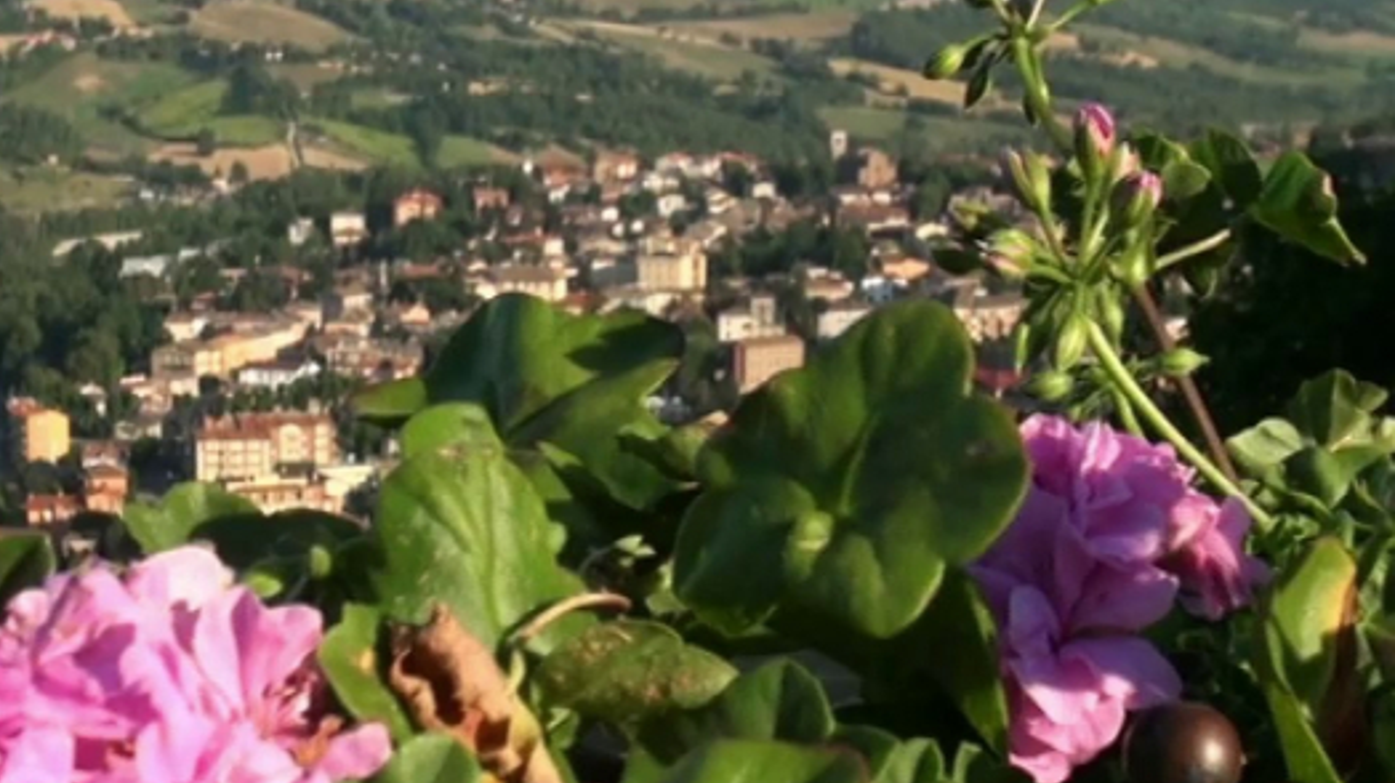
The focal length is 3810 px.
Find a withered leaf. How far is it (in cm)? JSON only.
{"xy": [477, 712], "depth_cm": 84.5}
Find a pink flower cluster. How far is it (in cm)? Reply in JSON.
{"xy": [1103, 587], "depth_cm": 86.8}
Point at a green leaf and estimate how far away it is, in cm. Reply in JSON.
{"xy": [853, 480], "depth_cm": 86.5}
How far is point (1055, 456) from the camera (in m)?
0.878
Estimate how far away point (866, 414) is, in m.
0.866
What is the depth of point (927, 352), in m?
0.862
